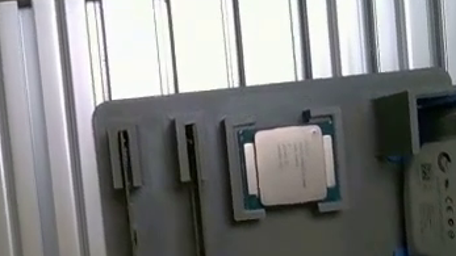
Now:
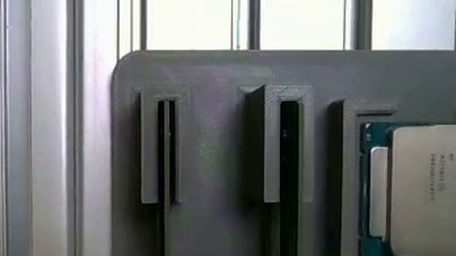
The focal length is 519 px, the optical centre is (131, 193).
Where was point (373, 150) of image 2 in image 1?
[245, 145]
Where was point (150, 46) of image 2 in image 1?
[113, 97]
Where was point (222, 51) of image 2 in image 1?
[154, 96]
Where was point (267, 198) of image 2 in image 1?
[183, 179]
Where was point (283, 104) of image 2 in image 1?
[186, 126]
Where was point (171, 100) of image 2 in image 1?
[124, 130]
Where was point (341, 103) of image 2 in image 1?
[224, 120]
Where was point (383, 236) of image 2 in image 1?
[256, 194]
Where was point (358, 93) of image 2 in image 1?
[234, 113]
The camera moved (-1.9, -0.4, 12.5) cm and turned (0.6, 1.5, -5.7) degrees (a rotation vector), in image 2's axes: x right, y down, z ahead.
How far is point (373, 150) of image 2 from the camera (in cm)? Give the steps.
Same point in image 1: (245, 145)
Lens distortion: small
Without the rotation = (245, 145) rotated by (-0.6, -1.5, 5.7) degrees = (235, 162)
Parallax in x = 235 - 373 = -138 px
Pixels from centre = 235 - 131 = 104 px
Depth = (focal length * move right - pixels from centre * move ahead) / parallax = (519 * (-1.9) - 104 * 12.5) / (-138) = (-986.1 - 1300) / (-138) = -2286.1 / (-138) = 16.6 cm
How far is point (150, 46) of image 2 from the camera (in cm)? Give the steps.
Same point in image 1: (113, 97)
Lens distortion: small
Without the rotation = (113, 97) rotated by (-0.6, -1.5, 5.7) degrees = (109, 101)
Parallax in y = 101 - 46 = 55 px
Pixels from centre = 101 - 193 = -92 px
Depth = (focal length * move down - pixels from centre * move ahead) / parallax = (519 * (-0.4) - (-92) * 12.5) / 55 = (-207.6 - (-1150)) / 55 = 942.4 / 55 = 17.1 cm
